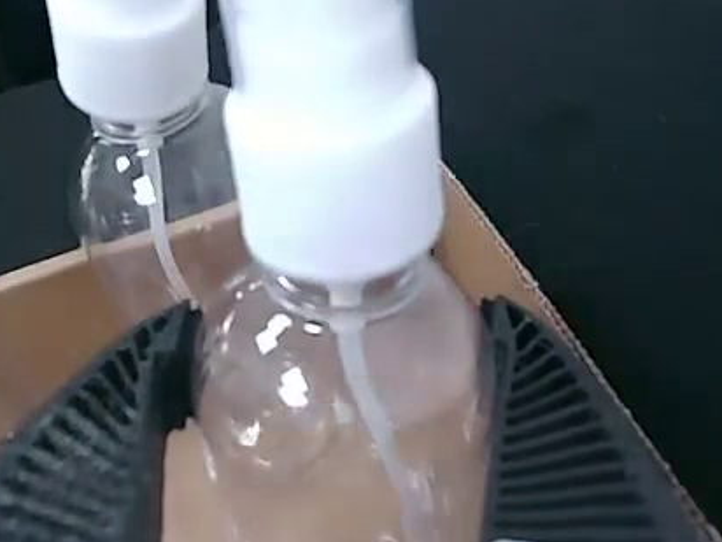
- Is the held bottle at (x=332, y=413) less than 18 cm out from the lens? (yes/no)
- Yes.
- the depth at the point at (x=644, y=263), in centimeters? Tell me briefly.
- Measured from the camera, the point at (x=644, y=263) is 22.1 cm away.
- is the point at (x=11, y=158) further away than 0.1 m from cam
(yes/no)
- Yes.
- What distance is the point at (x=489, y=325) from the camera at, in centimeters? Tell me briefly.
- The point at (x=489, y=325) appears at a camera distance of 12.5 cm.
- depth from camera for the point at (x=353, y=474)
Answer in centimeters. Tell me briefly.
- Along the camera's viewing axis, the point at (x=353, y=474) is 11.6 cm out.
